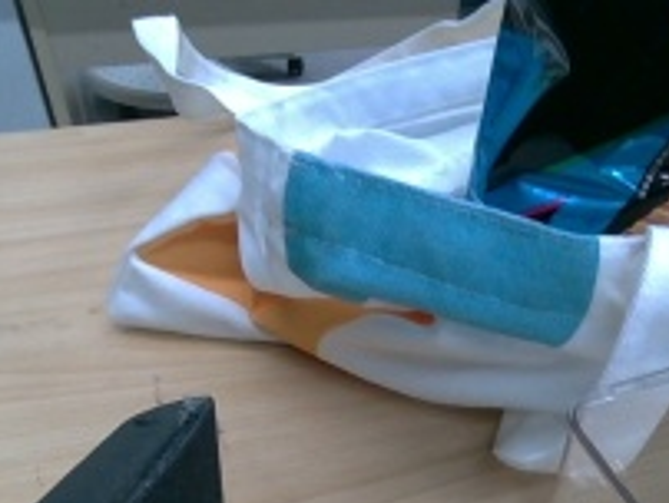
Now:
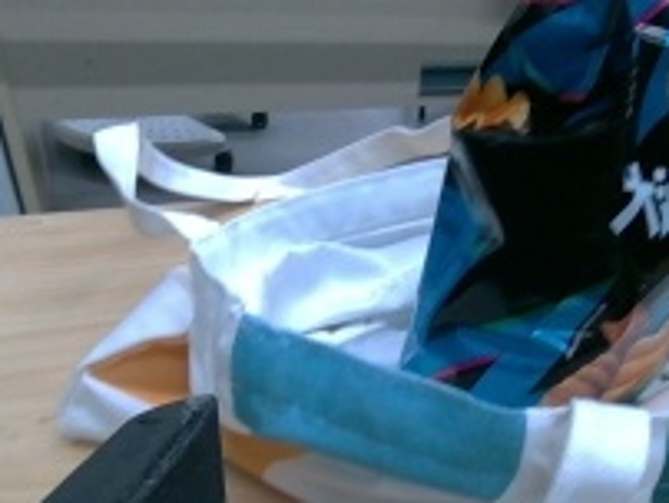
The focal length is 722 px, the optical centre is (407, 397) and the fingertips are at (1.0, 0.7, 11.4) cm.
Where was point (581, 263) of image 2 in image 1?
[652, 90]
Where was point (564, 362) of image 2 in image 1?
[636, 202]
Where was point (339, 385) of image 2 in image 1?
[398, 219]
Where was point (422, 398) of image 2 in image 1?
[486, 228]
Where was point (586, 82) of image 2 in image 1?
out of view
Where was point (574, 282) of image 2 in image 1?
[646, 112]
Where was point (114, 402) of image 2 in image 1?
[164, 285]
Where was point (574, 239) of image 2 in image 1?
[648, 57]
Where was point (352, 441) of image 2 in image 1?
[413, 282]
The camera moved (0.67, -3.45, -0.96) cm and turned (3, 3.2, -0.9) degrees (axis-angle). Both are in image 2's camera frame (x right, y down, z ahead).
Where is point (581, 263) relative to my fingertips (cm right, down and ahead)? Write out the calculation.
Same point in image 1: (652, 90)
Lens distortion: small
Corrected for the turn = (652, 90) rotated by (-3, -3.2, 0.9) degrees = (608, 142)
Shift in y = 142 - 263 = -121 px
Pixels from centre = 142 - 397 = -255 px
Depth = (focal length * move down - pixels from centre * move ahead) / shift = (722 * (-3.45) - (-255) * (-0.96)) / (-121) = (-2490.9 - 244.8) / (-121) = -2735.7 / (-121) = 22.6 cm
Right of the camera = (x - centre x) * depth / focal length = (581 - 407) * 22.6 / 722 = 5.4 cm
Down from the camera = (y - centre y) * depth / focal length = (263 - 397) * 22.6 / 722 = -4.2 cm
Offset = (right, down, depth) - fingertips = (5.4, -4.2, 22.6) - (1.0, 0.7, 11.4) = (4.4, -4.9, 11.2) cm
If I closed now, would that point be between the fingertips? no
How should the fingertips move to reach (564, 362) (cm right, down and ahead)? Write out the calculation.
Same point in image 1: (636, 202)
Lens distortion: small
Corrected for the turn = (636, 202) rotated by (-3, -3.2, 0.9) degrees = (592, 248)
Shift in y = 248 - 362 = -114 px
Pixels from centre = 248 - 397 = -149 px
Depth = (focal length * move down - pixels from centre * move ahead) / shift = (722 * (-3.45) - (-149) * (-0.96)) / (-114) = (-2490.9 - 143.04) / (-114) = -2633.94 / (-114) = 23.1 cm
Right of the camera = (x - centre x) * depth / focal length = (564 - 407) * 23.1 / 722 = 5.0 cm
Down from the camera = (y - centre y) * depth / focal length = (362 - 397) * 23.1 / 722 = -1.1 cm
Offset = (right, down, depth) - fingertips = (5.0, -1.1, 23.1) - (1.0, 0.7, 11.4) = (4.0, -1.8, 11.7) cm
If I closed now, would that point be between the fingertips? no
